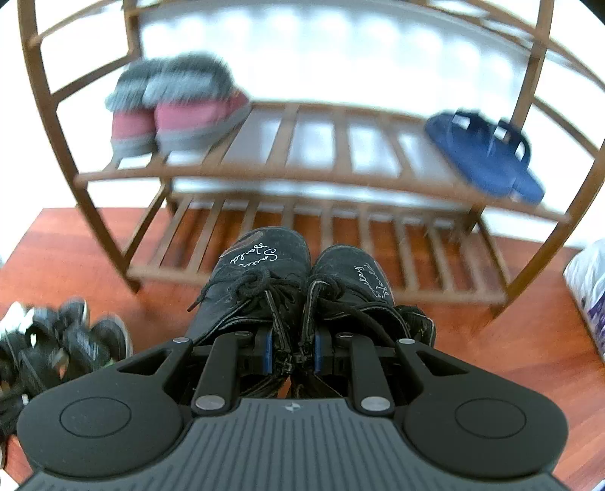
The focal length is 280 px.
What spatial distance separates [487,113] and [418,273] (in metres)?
0.331

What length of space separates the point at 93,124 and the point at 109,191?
0.187 meters

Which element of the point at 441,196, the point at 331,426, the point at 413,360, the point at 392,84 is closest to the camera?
the point at 331,426

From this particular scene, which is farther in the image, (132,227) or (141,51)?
(132,227)

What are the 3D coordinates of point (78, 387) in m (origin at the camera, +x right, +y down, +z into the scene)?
(-0.055, 0.034, 0.049)

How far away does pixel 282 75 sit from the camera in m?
0.375

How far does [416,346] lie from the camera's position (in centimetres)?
8.1

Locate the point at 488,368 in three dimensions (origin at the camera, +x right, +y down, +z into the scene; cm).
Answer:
(33.0, 19.9, 36.2)

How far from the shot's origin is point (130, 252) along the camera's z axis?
1.389 ft

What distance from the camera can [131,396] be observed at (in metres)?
0.052

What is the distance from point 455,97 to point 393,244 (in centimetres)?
30.8

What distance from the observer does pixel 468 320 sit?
0.425 metres

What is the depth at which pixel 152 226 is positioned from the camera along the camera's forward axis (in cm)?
55.7

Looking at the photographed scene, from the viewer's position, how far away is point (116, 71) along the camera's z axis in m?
0.290

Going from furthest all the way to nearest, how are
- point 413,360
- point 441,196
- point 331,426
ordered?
point 441,196
point 413,360
point 331,426

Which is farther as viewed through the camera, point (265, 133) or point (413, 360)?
point (265, 133)

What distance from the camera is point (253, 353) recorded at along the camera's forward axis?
85 millimetres

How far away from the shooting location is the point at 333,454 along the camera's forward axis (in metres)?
0.041

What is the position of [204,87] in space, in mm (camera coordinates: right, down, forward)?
(-93, -172, 245)

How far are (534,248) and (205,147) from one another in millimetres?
795

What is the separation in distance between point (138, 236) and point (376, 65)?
48.9cm

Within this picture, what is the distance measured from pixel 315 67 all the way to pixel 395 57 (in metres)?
0.125

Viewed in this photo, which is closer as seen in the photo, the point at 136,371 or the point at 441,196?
the point at 136,371
